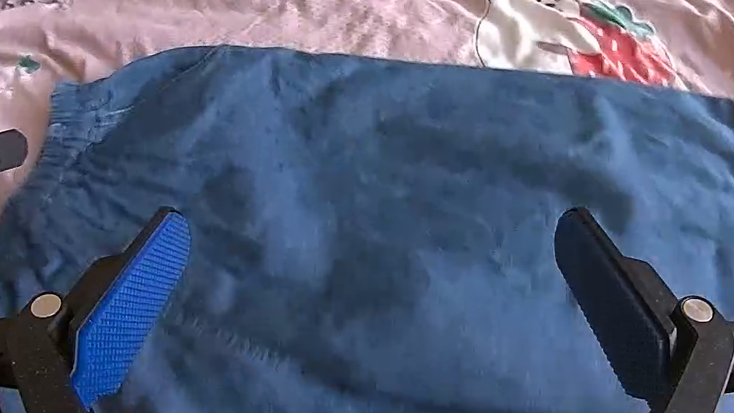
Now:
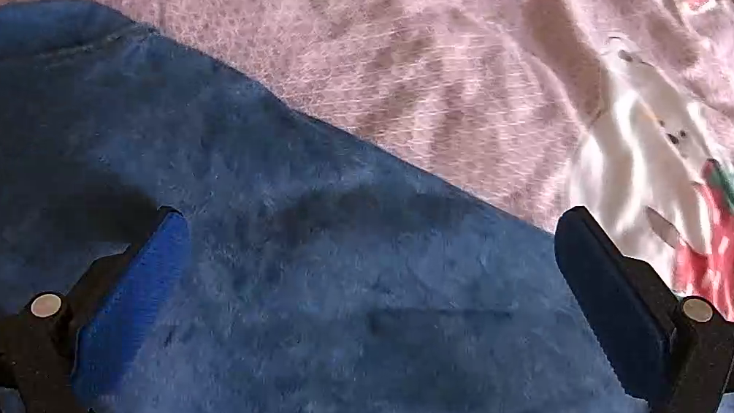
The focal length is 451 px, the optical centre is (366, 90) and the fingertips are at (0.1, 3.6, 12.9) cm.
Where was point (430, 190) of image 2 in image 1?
[392, 65]
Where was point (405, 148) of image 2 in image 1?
[375, 58]
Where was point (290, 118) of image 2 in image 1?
[309, 56]
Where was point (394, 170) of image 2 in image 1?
[368, 63]
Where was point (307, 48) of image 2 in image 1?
[309, 35]
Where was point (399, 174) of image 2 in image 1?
[371, 63]
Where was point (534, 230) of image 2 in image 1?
[459, 67]
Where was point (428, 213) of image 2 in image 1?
[392, 74]
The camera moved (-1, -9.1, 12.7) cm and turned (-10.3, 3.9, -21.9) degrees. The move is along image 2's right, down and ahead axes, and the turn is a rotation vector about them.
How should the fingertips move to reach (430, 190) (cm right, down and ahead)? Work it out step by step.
Match in image 1: (392, 65)
Lens distortion: small
Without the rotation = (392, 65) rotated by (10.3, -3.9, 21.9) degrees = (385, -10)
Disparity in y = -10 - 190 = -200 px
Pixels from centre = -10 - 90 = -100 px
Depth = (focal length * move down - pixels from centre * move ahead) / disparity = (451 * (-9.1) - (-100) * 12.7) / (-200) = (-4104.1 - (-1270)) / (-200) = -2834.1 / (-200) = 14.2 cm
Right of the camera = (x - centre x) * depth / focal length = (430 - 366) * 14.2 / 451 = 2.0 cm
Down from the camera = (y - centre y) * depth / focal length = (190 - 90) * 14.2 / 451 = 3.1 cm
Offset = (right, down, depth) - fingertips = (2.0, 3.1, 14.2) - (0.1, 3.6, 12.9) = (1.9, -0.5, 1.3) cm
Between the fingers? maybe
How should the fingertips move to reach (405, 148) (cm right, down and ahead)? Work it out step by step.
Match in image 1: (375, 58)
Lens distortion: small
Without the rotation = (375, 58) rotated by (10.3, -3.9, 21.9) degrees = (372, -23)
Disparity in y = -23 - 148 = -171 px
Pixels from centre = -23 - 90 = -113 px
Depth = (focal length * move down - pixels from centre * move ahead) / disparity = (451 * (-9.1) - (-113) * 12.7) / (-171) = (-4104.1 - (-1435.1)) / (-171) = -2669 / (-171) = 15.6 cm
Right of the camera = (x - centre x) * depth / focal length = (405 - 366) * 15.6 / 451 = 1.3 cm
Down from the camera = (y - centre y) * depth / focal length = (148 - 90) * 15.6 / 451 = 2.0 cm
Offset = (right, down, depth) - fingertips = (1.3, 2.0, 15.6) - (0.1, 3.6, 12.9) = (1.2, -1.6, 2.7) cm
Between the fingers? no
